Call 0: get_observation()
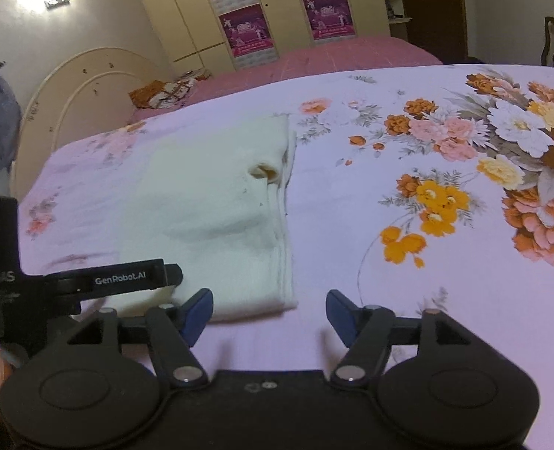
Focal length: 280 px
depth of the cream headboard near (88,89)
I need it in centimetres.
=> about 115 cm
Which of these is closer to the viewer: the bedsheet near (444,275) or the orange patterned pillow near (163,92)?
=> the bedsheet
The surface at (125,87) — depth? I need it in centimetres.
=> about 145 cm
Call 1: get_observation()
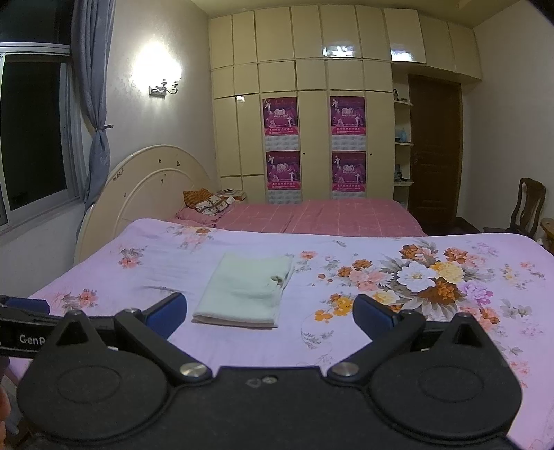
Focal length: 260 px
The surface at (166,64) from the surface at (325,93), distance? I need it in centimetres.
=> about 167 cm
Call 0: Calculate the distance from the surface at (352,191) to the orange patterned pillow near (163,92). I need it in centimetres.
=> about 181 cm
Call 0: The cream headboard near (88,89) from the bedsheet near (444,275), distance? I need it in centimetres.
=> about 173 cm
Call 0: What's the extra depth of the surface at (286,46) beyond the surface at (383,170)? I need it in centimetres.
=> about 185 cm
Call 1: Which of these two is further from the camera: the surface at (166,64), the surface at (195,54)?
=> the surface at (195,54)
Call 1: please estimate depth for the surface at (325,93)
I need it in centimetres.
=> about 247 cm
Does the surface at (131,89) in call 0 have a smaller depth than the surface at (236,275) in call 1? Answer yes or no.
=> no
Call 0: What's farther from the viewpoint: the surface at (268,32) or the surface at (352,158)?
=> the surface at (268,32)
